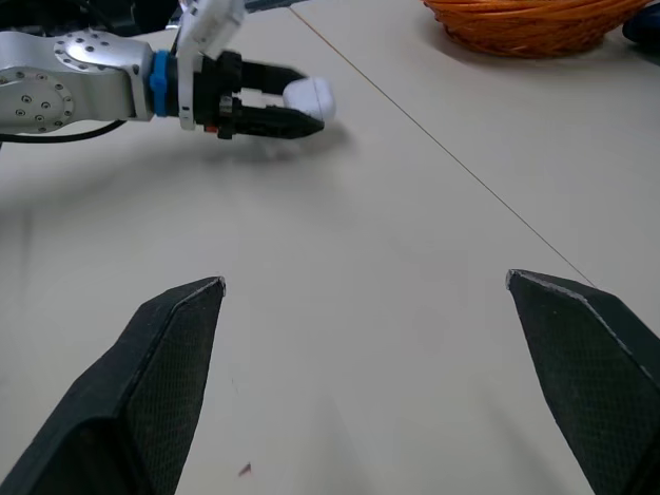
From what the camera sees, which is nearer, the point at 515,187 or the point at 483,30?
the point at 515,187

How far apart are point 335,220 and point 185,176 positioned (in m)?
0.142

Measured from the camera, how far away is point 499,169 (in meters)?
0.343

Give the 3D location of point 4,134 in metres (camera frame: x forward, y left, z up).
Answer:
(0.321, 0.254, 0.088)

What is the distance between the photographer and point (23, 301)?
0.273 meters

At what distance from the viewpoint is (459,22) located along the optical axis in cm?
47.7

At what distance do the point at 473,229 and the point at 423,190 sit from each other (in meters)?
0.056

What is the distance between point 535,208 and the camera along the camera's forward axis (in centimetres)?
30.7

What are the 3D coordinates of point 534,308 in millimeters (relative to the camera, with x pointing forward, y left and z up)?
(92, -46, -14)

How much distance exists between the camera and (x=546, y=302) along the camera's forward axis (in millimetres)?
86

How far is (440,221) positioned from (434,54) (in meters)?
0.305

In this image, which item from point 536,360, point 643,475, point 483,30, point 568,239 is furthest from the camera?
point 483,30

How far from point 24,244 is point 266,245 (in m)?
0.184

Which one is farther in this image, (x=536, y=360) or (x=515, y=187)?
(x=515, y=187)

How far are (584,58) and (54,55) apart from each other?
53.7cm

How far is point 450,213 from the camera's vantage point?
310 mm

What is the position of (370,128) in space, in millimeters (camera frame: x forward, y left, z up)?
(400, -40, 116)

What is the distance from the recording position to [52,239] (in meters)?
0.311

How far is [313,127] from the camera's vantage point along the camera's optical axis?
1.188 feet

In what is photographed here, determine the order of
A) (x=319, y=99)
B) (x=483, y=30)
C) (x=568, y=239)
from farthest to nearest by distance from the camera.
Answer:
(x=483, y=30) > (x=319, y=99) > (x=568, y=239)

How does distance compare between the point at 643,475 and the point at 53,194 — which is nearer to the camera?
the point at 643,475

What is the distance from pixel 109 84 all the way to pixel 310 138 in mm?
171

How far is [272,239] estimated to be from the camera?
302mm
